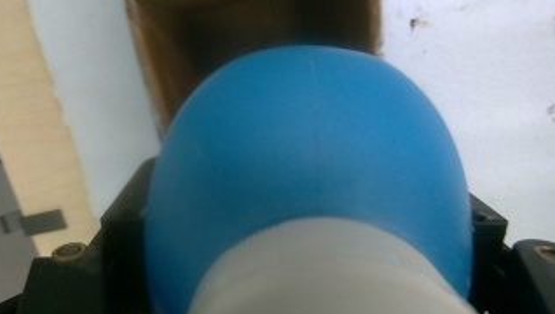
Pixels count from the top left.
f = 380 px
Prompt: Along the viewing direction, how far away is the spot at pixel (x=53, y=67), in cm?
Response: 31.0

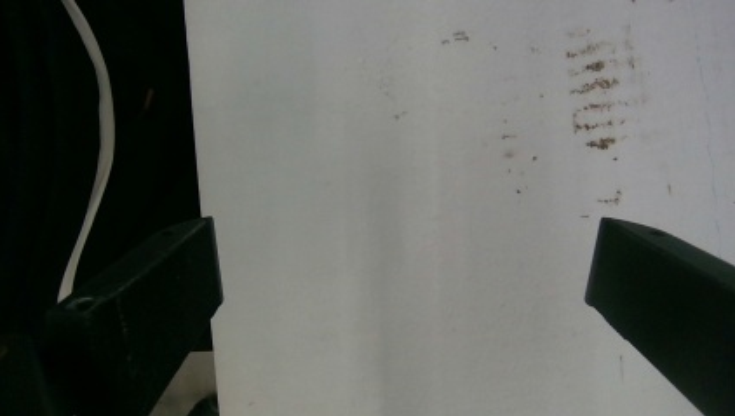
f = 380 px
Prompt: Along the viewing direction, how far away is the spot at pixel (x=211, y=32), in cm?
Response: 22.4

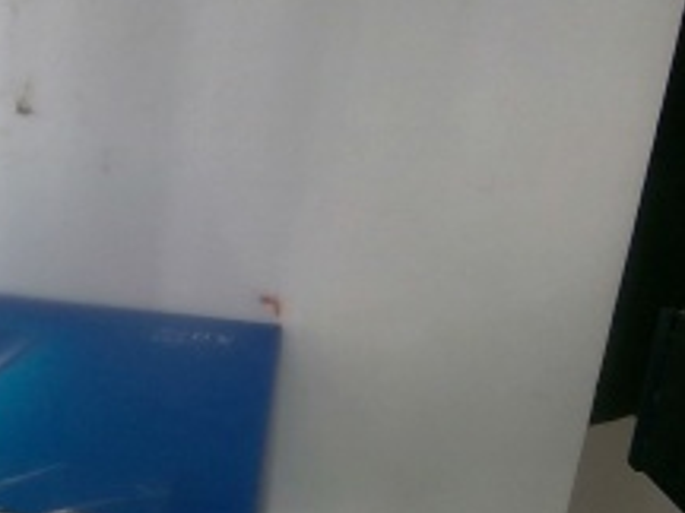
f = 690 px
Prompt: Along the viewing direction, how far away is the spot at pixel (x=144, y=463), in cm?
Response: 17.4

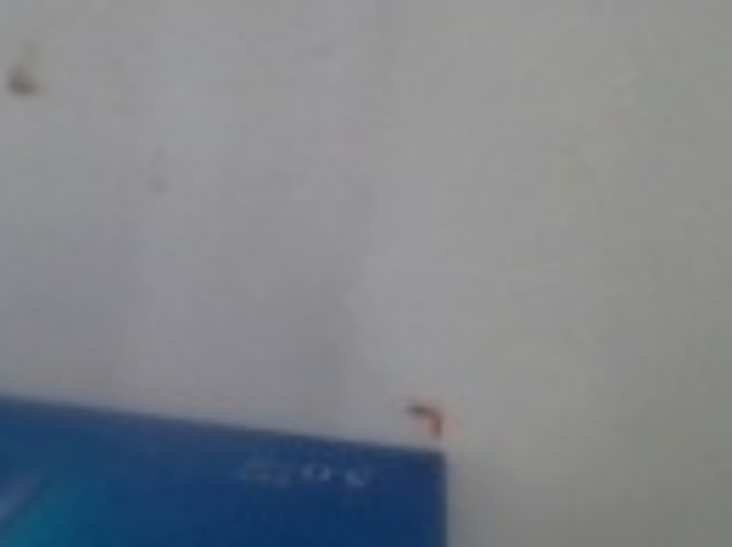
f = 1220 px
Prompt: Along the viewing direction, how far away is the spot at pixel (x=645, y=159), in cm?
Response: 30.9

